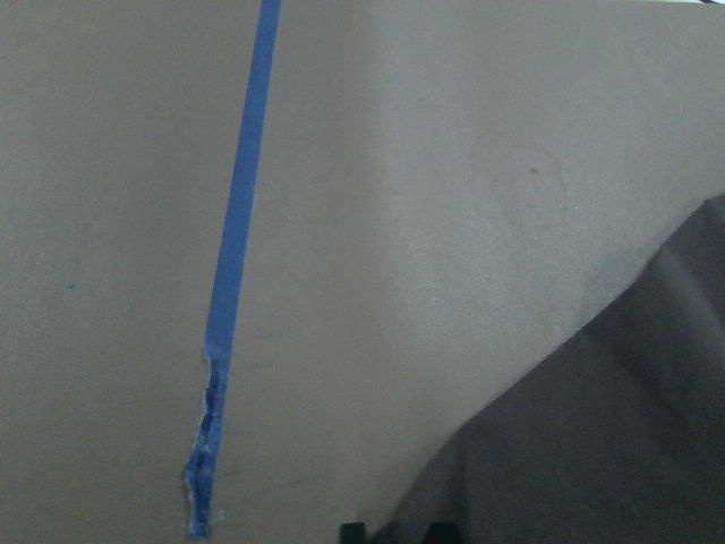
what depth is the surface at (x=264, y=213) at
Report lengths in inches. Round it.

8

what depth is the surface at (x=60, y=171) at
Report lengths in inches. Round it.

9

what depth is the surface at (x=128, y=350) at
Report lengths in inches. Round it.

7

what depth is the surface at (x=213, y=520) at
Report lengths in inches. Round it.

6

